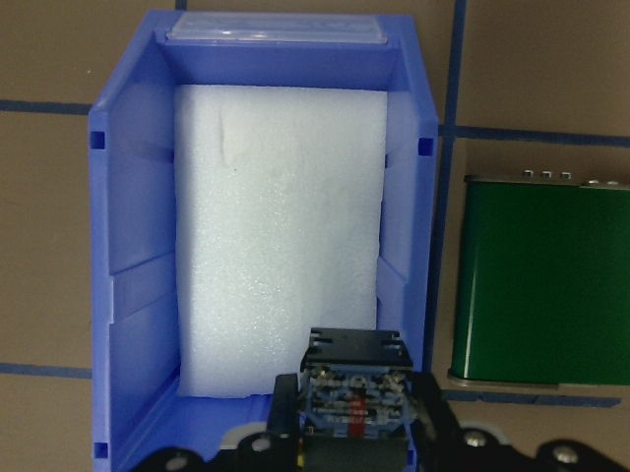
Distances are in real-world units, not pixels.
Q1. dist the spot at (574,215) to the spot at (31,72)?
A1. Approximately 481 mm.

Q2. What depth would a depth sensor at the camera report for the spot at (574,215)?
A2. Its depth is about 354 mm.

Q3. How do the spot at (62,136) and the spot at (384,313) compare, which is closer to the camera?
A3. The spot at (384,313) is in front.

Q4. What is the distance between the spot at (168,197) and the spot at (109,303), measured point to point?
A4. About 115 mm apart.

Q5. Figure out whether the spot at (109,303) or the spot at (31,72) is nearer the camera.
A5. Closer: the spot at (109,303)

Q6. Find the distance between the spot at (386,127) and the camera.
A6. Somewhere near 387 mm.

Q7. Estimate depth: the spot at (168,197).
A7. I'd say 379 mm.

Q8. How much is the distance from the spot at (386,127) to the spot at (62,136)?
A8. Just about 292 mm.

